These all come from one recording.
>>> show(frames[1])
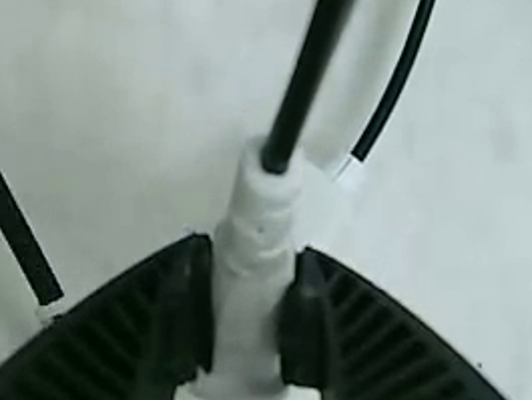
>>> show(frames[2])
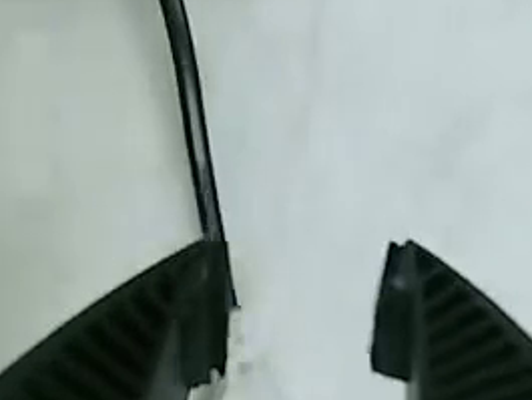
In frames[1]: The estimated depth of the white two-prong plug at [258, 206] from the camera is 122 millimetres.
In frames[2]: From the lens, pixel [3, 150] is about 216 millimetres away.
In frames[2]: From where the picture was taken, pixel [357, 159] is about 217 millimetres away.
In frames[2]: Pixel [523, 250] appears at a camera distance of 222 millimetres.
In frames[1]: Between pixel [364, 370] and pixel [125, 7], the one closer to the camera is pixel [364, 370].
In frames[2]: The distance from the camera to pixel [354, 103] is 214 millimetres.
